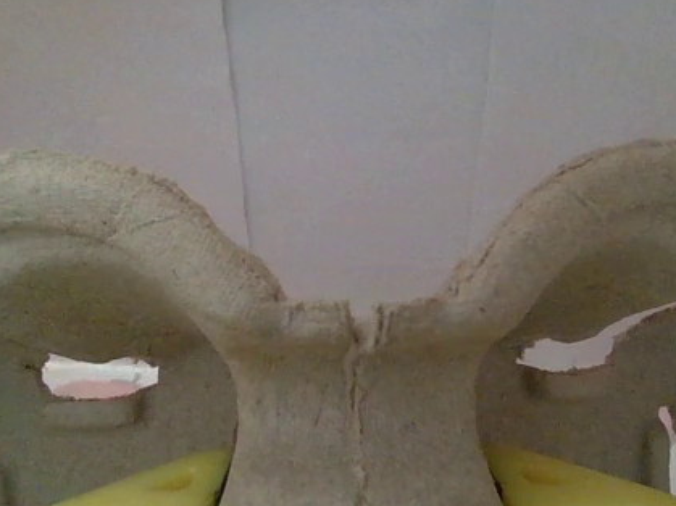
Operator: Judging from the image, how far is the pulp carrier at [71, 236] from the point at [283, 2]?
Options: 20.7 centimetres | 9.6 centimetres
Robot: 9.6 centimetres
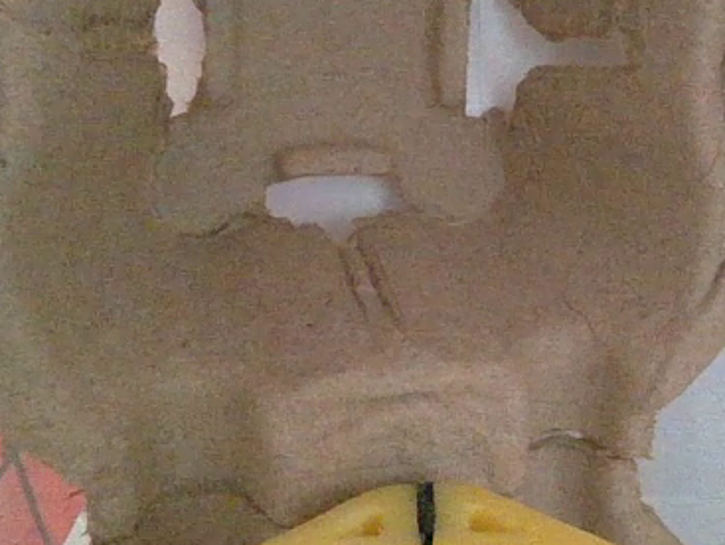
Operator: Judging from the image, how far is the point at [702, 518] from the brown pulp cup carrier at [332, 153]?
Options: 5.3 centimetres | 9.9 centimetres
Robot: 9.9 centimetres
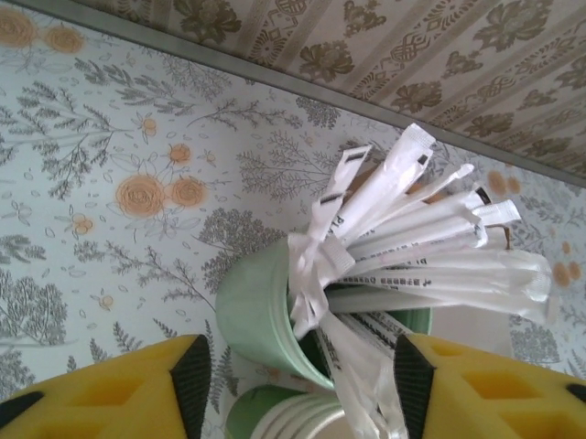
Operator: Judging from the image, how far is the pale green pot at [256, 312] from the point at [433, 374]?
Options: 33.2 centimetres | 16.5 centimetres | 66.8 centimetres | 134.4 centimetres
Robot: 16.5 centimetres
